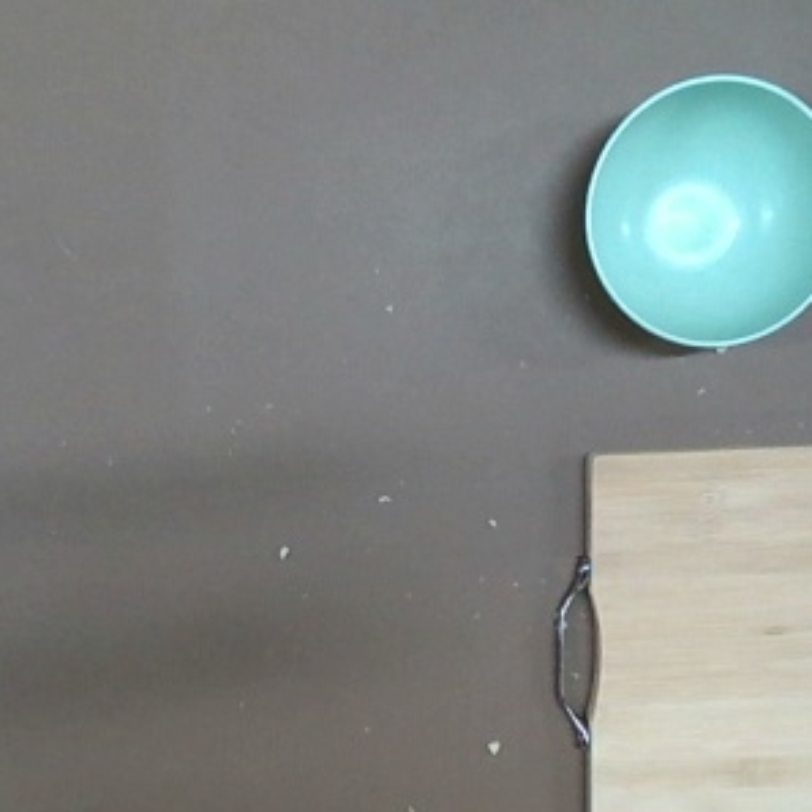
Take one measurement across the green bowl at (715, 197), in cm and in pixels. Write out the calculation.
True size ~ 13.1 cm
Edge pixels: (626, 119), (807, 301)
Size in pixels = sqrt((807 - 626)**2 + (301 - 119)**2) = 257 px
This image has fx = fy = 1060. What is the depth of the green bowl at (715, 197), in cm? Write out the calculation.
Depth = focal length * true size / size in pixels = 1060 * 13.1 / 257 = 54.0 cm
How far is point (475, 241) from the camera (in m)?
0.584
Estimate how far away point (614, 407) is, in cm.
60.0
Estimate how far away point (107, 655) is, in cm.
62.9
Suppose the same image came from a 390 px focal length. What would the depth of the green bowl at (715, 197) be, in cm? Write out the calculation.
Depth = focal length * true size / size in pixels = 390 * 13.1 / 257 = 19.9 cm
